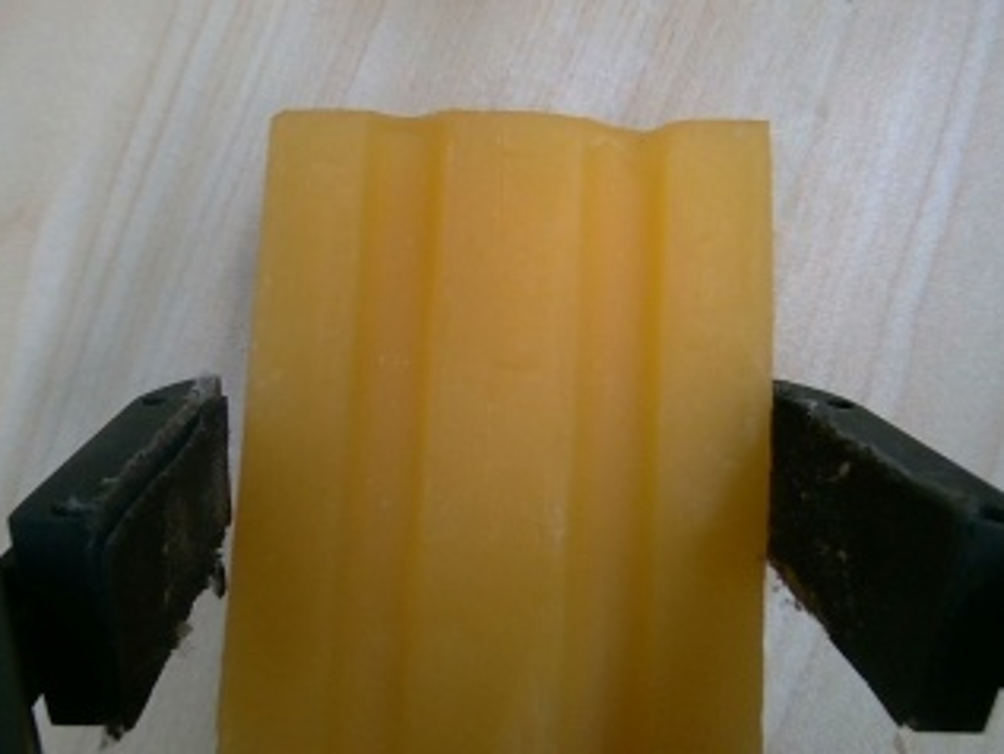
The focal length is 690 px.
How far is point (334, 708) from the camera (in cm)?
9.0
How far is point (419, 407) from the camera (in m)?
0.085
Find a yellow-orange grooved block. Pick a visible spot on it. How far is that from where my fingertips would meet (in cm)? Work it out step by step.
Where the fingertips would meet: pixel (483, 419), depth ~ 11.4 cm
Yellow-orange grooved block: pixel (498, 435), depth ~ 8.0 cm
Ahead = object depth - fingertip depth = 8.0 - 11.4 = -3.4 cm
Right of the fingertips ~ -0.1 cm
Down from the fingertips ~ 0.0 cm
Distance = sqrt(ahead**2 + right**2 + down**2) = sqrt((-3.4)**2 + (-0.1)**2 + 0.0**2) = 3.4 cm
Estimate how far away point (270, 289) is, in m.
0.082
